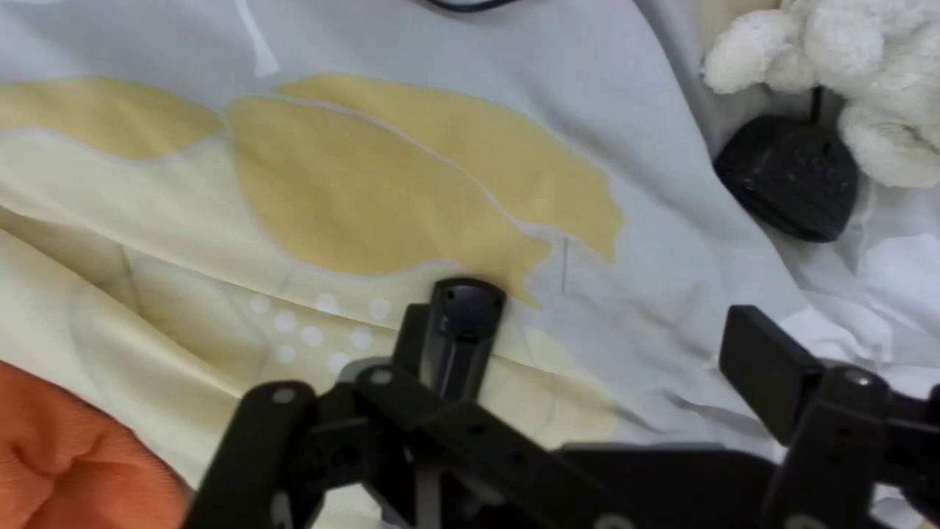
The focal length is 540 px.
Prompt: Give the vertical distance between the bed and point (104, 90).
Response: 0 mm

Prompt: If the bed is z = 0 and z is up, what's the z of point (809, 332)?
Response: 22 mm

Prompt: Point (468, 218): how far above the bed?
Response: 0 mm

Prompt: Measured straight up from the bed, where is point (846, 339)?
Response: 23 mm

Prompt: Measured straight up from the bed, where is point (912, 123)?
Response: 36 mm

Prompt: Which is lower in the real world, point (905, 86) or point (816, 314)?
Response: point (816, 314)

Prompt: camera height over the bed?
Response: 317 mm

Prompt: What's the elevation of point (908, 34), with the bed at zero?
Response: 48 mm

